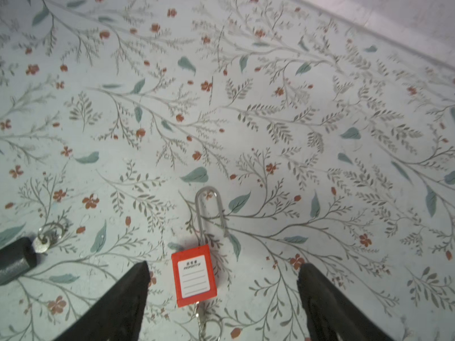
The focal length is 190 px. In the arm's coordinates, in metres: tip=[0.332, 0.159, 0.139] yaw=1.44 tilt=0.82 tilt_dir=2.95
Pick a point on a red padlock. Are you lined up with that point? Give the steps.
Red padlock: at (194, 276)
Spot straight below the gripper: (215, 254)
Gap right in the image ≈ -0.021 m
Gap up in the image ≈ -0.017 m
Image right, in the arm's axes = (cos(yaw), sin(yaw)) = (cos(1.44), sin(1.44)) = (0.130, 0.991)
Image up, in the arm's axes = (-sin(yaw), cos(yaw)) = (-0.991, 0.130)
Move = gap right · image right + gap up · image up = -0.021 · (0.130, 0.991) + (-0.017) · (-0.991, 0.130) = (0.014, -0.023) m
Goal = tip + move = (0.332, 0.159) + (0.014, -0.023) = (0.346, 0.136) m
Length of the move = √(0.014² + (-0.023)²) = 0.027 m
Lined up (within 0.02 m)? 0.027 ≥ 0.02, so no
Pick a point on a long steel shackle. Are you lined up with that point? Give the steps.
Long steel shackle: at (200, 218)
Spot straight below the gripper: (215, 254)
Gap right in the image ≈ -0.017 m
Gap up in the image ≈ 0.036 m
Image right, in the arm's axes = (cos(yaw), sin(yaw)) = (cos(1.44), sin(1.44)) = (0.130, 0.991)
Image up, in the arm's axes = (-sin(yaw), cos(yaw)) = (-0.991, 0.130)
Move = gap right · image right + gap up · image up = -0.017 · (0.130, 0.991) + 0.036 · (-0.991, 0.130) = (-0.038, -0.012) m
Goal = tip + move = (0.332, 0.159) + (-0.038, -0.012) = (0.294, 0.147) m
Length of the move = √((-0.038)² + (-0.012)²) = 0.040 m
Lined up (within 0.02 m)? 0.040 ≥ 0.02, so no
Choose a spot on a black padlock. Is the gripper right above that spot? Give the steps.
Black padlock: at (14, 261)
Spot straight below the gripper: (215, 254)
Gap right in the image ≈ -0.194 m
Gap up in the image ≈ -0.003 m
Image right, in the arm's axes = (cos(yaw), sin(yaw)) = (cos(1.44), sin(1.44)) = (0.130, 0.991)
Image up, in the arm's axes = (-sin(yaw), cos(yaw)) = (-0.991, 0.130)
Move = gap right · image right + gap up · image up = -0.194 · (0.130, 0.991) + (-0.003) · (-0.991, 0.130) = (-0.022, -0.193) m
Goal = tip + move = (0.332, 0.159) + (-0.022, -0.193) = (0.310, -0.034) m
Length of the move = √((-0.022)² + (-0.193)²) = 0.194 m
Lined up (within 0.02 m)? 0.194 ≥ 0.02, so no
